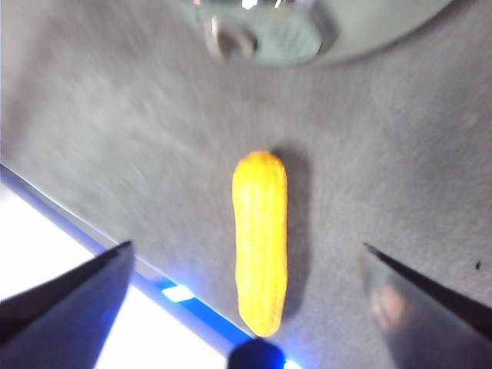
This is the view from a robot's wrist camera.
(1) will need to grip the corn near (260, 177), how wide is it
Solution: It measures about 3.8 centimetres.
